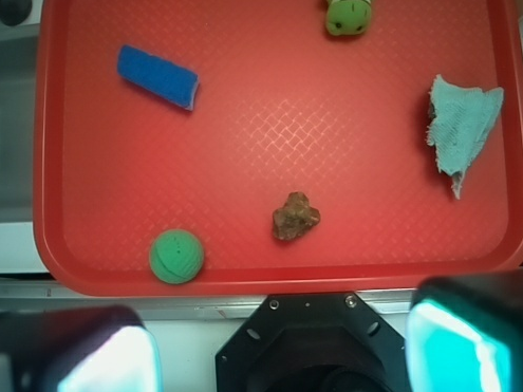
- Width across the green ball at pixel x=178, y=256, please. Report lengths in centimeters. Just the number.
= 4.0
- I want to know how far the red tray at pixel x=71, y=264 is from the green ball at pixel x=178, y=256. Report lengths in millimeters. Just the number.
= 96
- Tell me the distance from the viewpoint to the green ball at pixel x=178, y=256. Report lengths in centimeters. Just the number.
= 25.3
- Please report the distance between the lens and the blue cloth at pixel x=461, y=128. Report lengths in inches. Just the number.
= 10.1
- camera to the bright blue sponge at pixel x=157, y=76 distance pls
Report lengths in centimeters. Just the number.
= 27.2
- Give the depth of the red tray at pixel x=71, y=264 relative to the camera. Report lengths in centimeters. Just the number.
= 27.2
